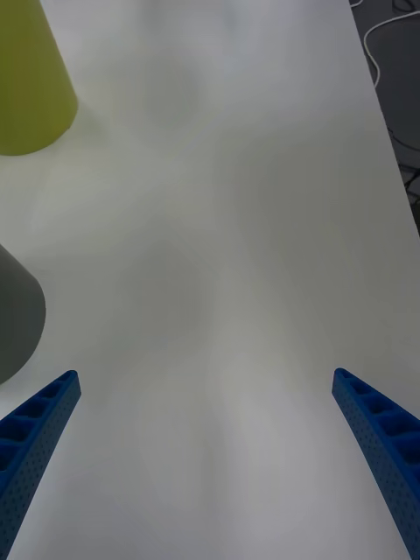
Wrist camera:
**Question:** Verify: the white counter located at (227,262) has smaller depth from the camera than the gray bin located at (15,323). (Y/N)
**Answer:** N

